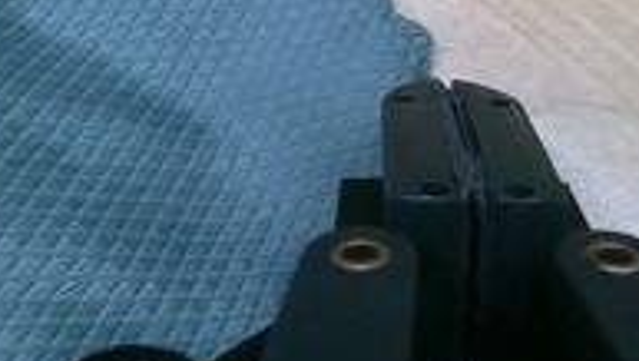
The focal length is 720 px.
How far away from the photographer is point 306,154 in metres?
0.10

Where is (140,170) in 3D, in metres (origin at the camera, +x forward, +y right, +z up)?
(0.100, -0.024, 0.002)

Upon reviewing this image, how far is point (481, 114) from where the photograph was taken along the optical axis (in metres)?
0.09

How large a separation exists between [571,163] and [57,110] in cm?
7.7

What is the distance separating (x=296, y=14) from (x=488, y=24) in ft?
0.12

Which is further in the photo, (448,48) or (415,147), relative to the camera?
(448,48)

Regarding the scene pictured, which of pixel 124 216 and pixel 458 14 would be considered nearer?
pixel 124 216

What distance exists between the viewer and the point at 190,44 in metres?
0.11

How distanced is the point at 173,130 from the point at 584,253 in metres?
0.06

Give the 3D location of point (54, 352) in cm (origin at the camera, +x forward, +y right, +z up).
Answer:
(9.0, -3.1, -2.0)

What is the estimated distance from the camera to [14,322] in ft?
0.30

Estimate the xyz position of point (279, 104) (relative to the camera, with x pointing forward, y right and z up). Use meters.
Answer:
(0.103, -0.005, 0.011)

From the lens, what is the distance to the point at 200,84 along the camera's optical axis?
106 millimetres

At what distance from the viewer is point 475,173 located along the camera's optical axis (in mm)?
83

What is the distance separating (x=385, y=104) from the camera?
0.10 metres

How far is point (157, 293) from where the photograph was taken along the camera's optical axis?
0.306 ft

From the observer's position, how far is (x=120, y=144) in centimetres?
10.1

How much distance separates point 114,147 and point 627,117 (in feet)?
0.26

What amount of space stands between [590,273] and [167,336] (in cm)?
5.1
